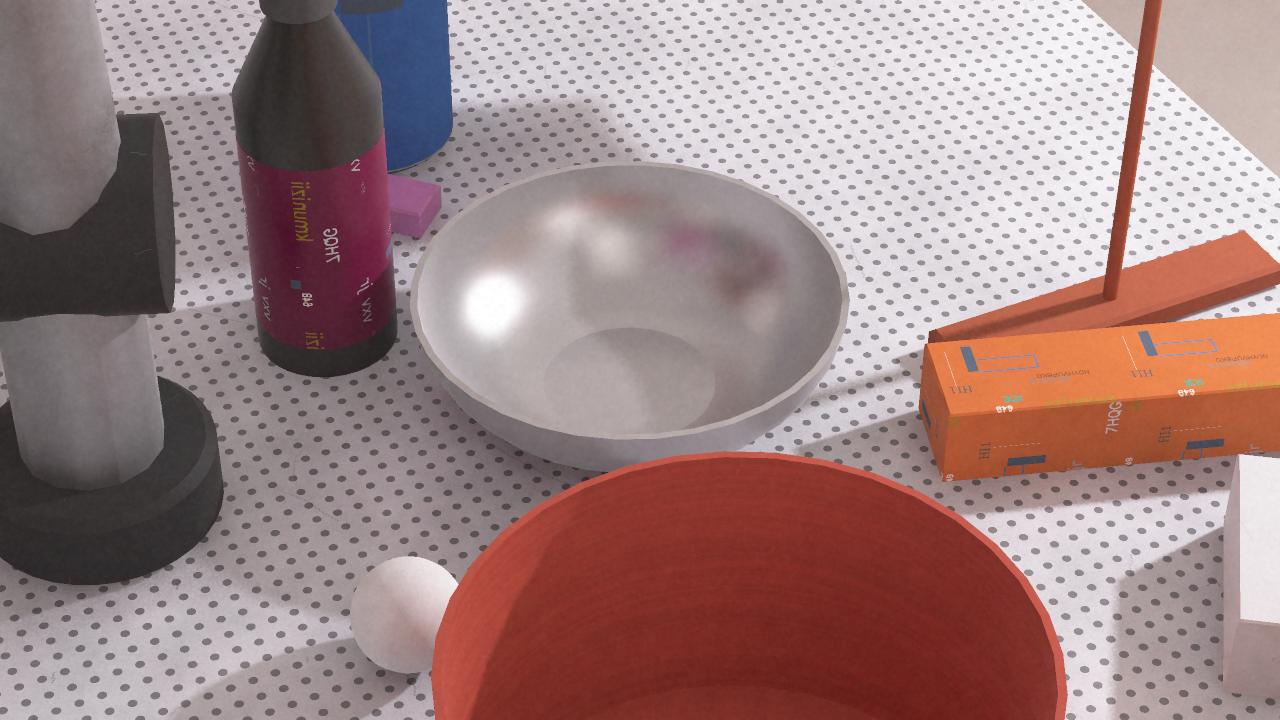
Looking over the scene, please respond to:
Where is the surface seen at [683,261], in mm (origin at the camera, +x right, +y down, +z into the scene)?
(19, -42, 1181)

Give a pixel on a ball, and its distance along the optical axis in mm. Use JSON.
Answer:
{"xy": [401, 612], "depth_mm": 996}

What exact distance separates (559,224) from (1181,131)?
309mm

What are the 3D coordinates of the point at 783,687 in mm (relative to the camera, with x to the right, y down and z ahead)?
(53, 120, 1012)

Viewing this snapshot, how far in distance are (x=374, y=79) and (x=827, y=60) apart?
0.310 metres

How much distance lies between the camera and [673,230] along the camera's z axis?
1183 mm

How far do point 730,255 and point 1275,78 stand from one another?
1.480m

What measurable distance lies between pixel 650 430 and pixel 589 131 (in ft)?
0.700

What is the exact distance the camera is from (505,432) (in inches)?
41.94

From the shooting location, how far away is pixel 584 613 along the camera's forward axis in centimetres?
96.9

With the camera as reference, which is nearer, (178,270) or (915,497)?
(915,497)

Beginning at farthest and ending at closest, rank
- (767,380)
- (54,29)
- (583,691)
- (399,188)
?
(399,188) → (767,380) → (583,691) → (54,29)

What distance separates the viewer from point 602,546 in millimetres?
954

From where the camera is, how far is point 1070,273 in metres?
1.205

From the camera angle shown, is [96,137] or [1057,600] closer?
[96,137]

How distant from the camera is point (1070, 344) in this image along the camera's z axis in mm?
1113

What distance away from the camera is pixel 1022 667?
911 mm

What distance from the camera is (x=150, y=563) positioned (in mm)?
1055
